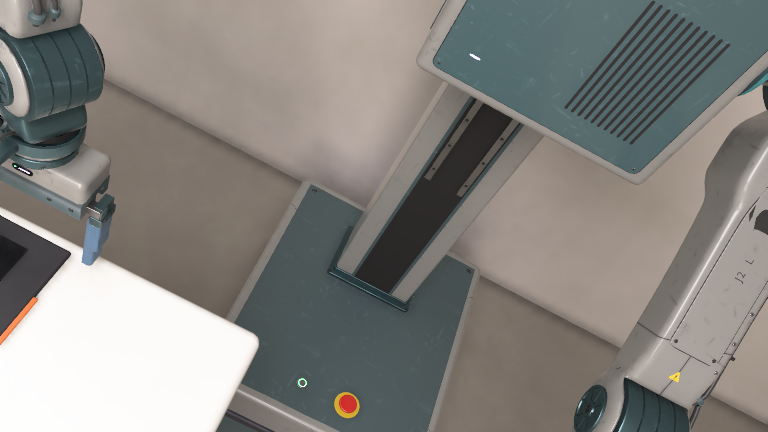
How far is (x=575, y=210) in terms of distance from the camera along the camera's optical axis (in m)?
1.65

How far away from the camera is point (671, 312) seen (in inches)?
28.46

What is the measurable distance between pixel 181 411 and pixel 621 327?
146.6cm

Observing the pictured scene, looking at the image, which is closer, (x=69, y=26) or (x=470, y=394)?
(x=69, y=26)

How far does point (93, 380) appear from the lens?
2.206 ft

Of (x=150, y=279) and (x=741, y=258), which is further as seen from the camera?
(x=150, y=279)

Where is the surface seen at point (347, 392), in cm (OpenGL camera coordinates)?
(-6.6, -32.1, -129.9)

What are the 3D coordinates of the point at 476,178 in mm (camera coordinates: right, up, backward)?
(147, 60, -1138)

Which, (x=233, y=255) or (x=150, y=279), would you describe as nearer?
(x=150, y=279)

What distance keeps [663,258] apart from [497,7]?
1.16m

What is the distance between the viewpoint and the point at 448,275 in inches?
60.61

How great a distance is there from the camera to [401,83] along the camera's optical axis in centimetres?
154.8

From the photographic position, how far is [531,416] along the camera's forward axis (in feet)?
5.67

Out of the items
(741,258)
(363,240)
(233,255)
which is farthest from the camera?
(233,255)

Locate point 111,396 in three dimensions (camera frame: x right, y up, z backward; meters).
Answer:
(-0.256, -0.169, -0.670)

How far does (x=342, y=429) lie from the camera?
4.128 ft

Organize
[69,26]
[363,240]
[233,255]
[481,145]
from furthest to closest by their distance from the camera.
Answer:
[233,255] > [363,240] > [481,145] > [69,26]

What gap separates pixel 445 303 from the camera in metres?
1.50

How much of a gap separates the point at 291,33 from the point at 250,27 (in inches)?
3.84

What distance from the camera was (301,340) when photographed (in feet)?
4.35

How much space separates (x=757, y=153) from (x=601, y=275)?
112.1 cm

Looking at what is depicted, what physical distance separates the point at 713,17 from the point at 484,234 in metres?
1.19

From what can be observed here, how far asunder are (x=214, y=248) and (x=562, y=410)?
937 mm
